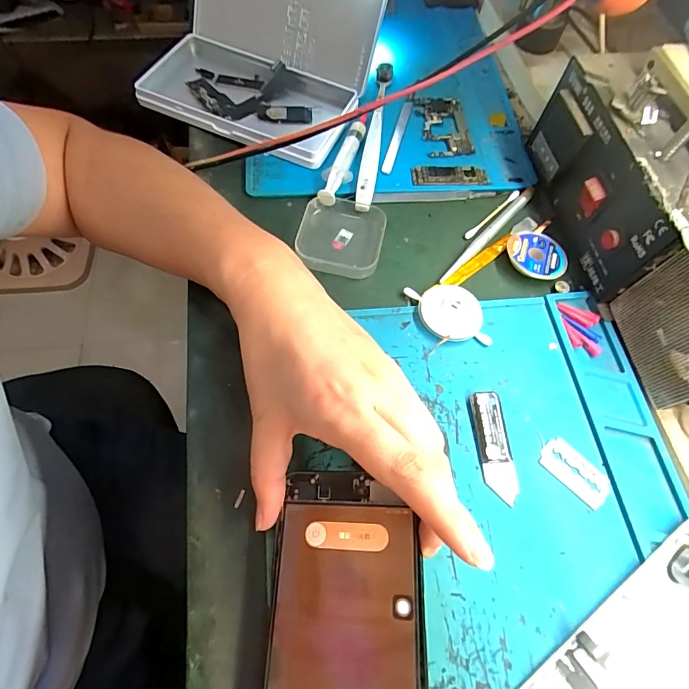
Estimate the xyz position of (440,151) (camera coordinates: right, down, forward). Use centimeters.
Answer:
(8.4, -16.8, 35.6)

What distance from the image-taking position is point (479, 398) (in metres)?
0.26

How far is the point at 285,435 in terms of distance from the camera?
0.696 feet

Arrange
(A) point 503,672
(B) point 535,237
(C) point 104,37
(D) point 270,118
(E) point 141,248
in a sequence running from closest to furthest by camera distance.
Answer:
(A) point 503,672
(E) point 141,248
(B) point 535,237
(D) point 270,118
(C) point 104,37

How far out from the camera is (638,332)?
0.897 feet

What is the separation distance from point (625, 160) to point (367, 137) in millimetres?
194

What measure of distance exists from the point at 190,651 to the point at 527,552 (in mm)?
185

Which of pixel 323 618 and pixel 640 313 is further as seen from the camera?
pixel 640 313

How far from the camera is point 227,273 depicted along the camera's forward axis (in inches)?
8.72

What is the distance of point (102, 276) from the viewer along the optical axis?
1.03 metres

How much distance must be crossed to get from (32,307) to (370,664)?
3.872ft

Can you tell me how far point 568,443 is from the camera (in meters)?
0.26

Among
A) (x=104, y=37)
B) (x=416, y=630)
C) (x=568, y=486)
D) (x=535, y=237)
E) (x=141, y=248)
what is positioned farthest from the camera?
(x=104, y=37)

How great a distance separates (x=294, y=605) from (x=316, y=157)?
12.30 inches

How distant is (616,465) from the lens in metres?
0.25

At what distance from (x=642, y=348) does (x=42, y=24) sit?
112.7 cm

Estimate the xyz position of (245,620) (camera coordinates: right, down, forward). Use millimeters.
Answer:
(-51, 142, 210)

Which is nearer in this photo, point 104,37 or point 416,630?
point 416,630

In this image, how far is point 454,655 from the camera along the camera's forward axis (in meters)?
0.21

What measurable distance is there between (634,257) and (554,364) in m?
0.08

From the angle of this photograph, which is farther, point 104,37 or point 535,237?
point 104,37

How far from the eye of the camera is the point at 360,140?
13.49 inches

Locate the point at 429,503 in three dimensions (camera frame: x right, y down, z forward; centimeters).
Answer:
(3.5, 6.5, 16.7)
